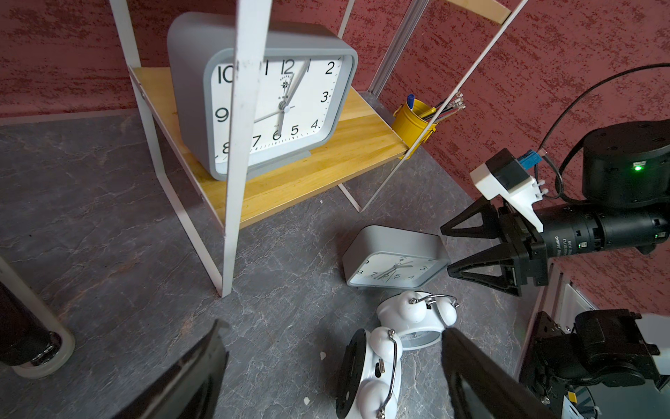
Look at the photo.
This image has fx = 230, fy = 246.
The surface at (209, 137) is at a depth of 16 cm.
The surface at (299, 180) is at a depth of 24 cm.
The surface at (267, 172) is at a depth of 23 cm.
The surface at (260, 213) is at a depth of 21 cm.
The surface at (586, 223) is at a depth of 26 cm.
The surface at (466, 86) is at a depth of 67 cm.
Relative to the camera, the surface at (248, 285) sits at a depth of 32 cm.
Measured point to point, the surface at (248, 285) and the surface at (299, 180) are 17 cm apart.
